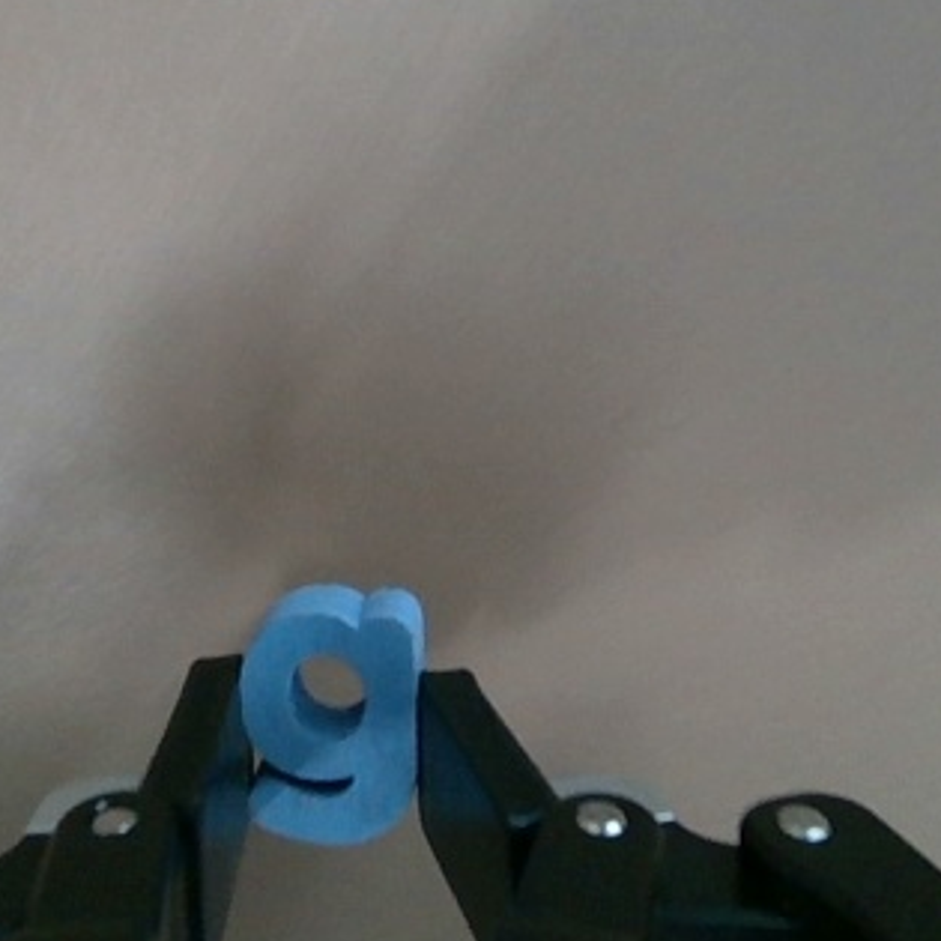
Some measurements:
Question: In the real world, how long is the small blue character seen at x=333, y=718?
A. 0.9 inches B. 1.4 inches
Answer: B

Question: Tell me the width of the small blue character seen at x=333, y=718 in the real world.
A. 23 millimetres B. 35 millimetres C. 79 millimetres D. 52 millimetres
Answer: A

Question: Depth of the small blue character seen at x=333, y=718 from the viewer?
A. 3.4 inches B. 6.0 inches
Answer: B

